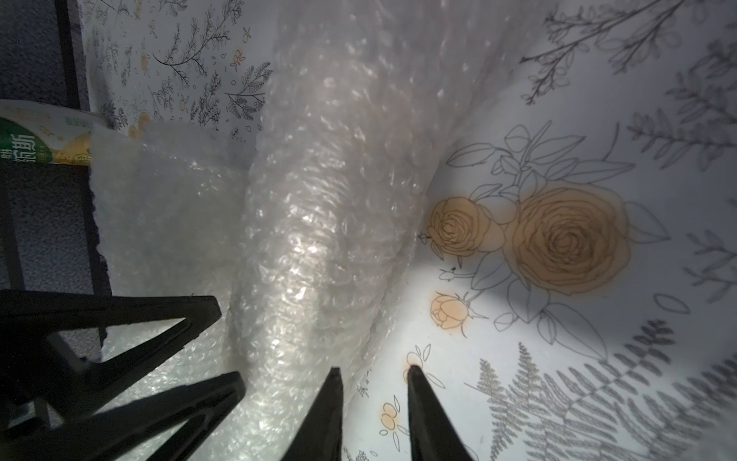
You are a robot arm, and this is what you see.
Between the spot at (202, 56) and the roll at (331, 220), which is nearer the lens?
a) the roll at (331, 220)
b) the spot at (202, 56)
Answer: a)
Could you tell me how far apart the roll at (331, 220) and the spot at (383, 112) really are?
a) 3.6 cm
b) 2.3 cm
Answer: a)
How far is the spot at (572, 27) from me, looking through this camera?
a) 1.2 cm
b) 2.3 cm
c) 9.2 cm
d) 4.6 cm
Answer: c)
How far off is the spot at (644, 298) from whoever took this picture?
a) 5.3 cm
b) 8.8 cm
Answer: b)
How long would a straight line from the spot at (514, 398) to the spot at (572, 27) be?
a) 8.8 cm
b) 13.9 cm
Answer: b)
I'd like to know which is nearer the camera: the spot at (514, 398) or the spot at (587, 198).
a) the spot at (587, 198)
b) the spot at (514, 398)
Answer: a)
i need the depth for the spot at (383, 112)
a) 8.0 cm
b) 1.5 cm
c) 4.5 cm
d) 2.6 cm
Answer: a)
